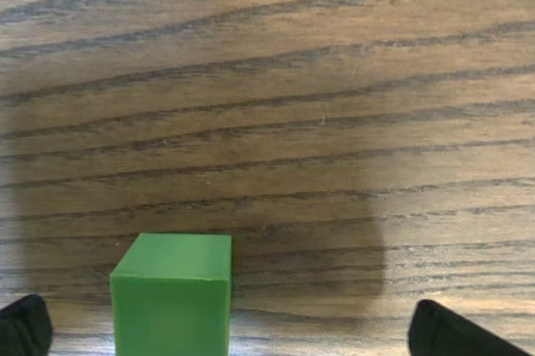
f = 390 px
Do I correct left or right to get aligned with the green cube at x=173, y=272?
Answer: From what I can see, left.
